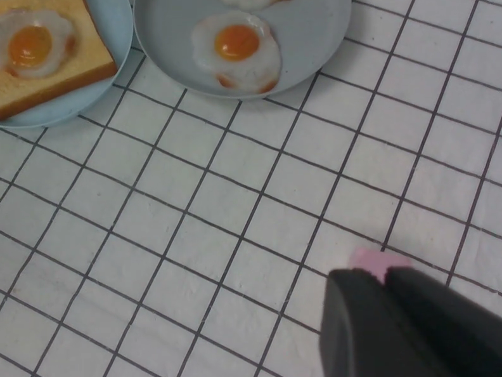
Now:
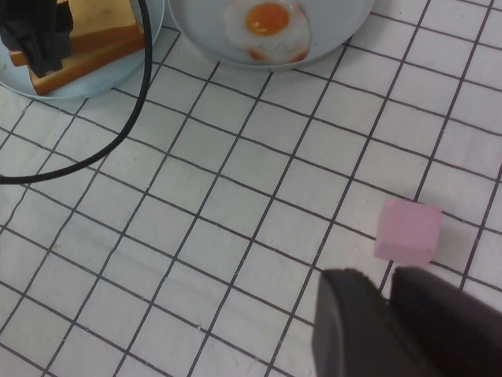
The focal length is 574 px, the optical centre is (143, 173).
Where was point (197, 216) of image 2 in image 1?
[163, 258]
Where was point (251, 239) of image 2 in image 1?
[219, 283]
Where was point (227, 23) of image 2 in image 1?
[195, 46]
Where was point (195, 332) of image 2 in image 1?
out of view
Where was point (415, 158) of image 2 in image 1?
[385, 198]
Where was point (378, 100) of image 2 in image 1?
[348, 134]
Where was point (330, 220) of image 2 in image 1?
[299, 263]
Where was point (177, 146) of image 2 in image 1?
[142, 180]
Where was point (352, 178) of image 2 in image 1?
[321, 218]
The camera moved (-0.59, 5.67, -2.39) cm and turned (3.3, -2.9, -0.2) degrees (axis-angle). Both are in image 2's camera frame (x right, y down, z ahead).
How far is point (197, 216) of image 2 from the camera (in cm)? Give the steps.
Match in image 1: (163, 258)
Lens distortion: small
Without the rotation = (163, 258) rotated by (-3.3, 2.9, 0.2) degrees = (192, 293)
Disparity in y = 293 - 216 = 77 px
Pixels from centre = 293 - 173 = 120 px
Depth = (focal length * move down - pixels from centre * move ahead) / disparity = (574 * 5.67 - 120 * (-2.39)) / 77 = (3254.58 - (-286.8)) / 77 = 3541.38 / 77 = 46.0 cm
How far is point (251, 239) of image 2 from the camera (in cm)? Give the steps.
Match in image 1: (219, 283)
Lens distortion: small
Without the rotation = (219, 283) rotated by (-3.3, 2.9, 0.2) degrees = (250, 319)
Disparity in y = 319 - 239 = 80 px
Pixels from centre = 319 - 173 = 146 px
Depth = (focal length * move down - pixels from centre * move ahead) / disparity = (574 * 5.67 - 146 * (-2.39)) / 80 = (3254.58 - (-348.94)) / 80 = 3603.52 / 80 = 45.0 cm
